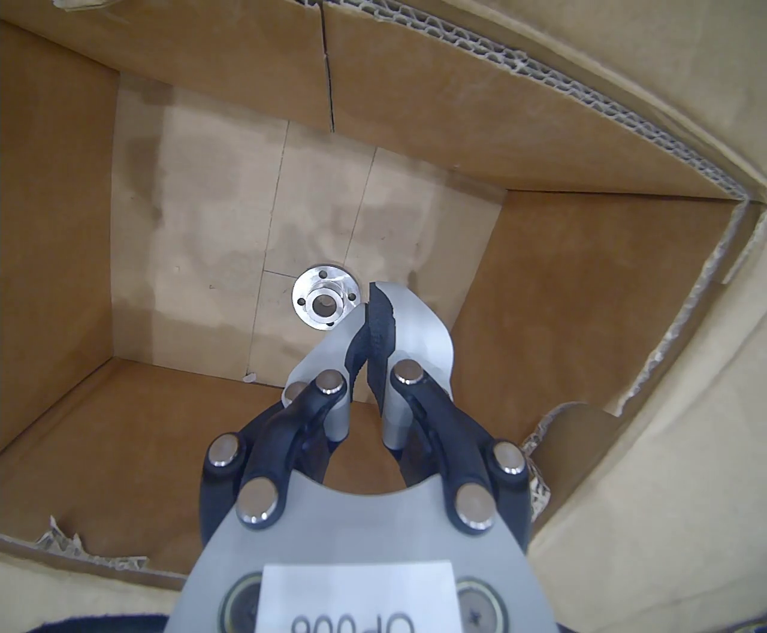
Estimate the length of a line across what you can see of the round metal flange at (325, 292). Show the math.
Physical span ≈ 5.4 cm
Edge pixels: (299, 316), (348, 272)
Span in pixels = √((348 - 299)² + (316 - 272)²) = 66 px
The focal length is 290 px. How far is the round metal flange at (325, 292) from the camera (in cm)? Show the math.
Depth = focal length × physical span / span in pixels = 290 × 5.4 / 66 = 23.7 cm
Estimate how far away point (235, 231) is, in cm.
21.4
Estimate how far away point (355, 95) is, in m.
0.109
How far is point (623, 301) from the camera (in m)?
0.119
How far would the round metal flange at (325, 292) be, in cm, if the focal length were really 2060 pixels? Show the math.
Depth = focal length × physical span / span in pixels = 2060 × 5.4 / 66 = 168.5 cm
